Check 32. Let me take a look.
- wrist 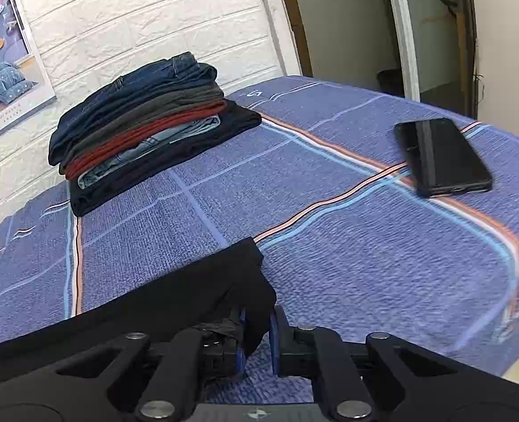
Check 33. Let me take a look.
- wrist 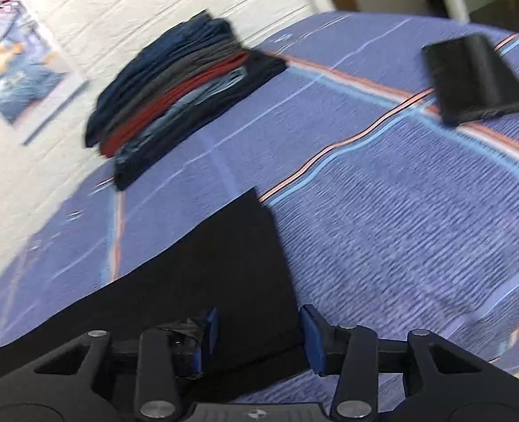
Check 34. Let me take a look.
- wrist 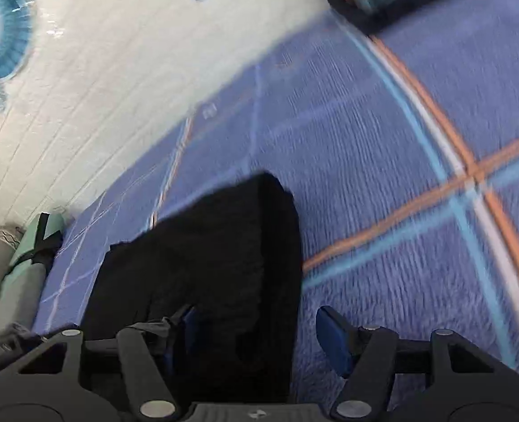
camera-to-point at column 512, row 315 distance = 9.4 centimeters.
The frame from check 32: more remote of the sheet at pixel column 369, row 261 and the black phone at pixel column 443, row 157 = The black phone.
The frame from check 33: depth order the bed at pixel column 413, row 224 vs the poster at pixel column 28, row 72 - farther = The poster.
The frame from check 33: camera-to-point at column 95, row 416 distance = 4.8 centimeters.
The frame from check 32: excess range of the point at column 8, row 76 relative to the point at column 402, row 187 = 19.8 centimeters.
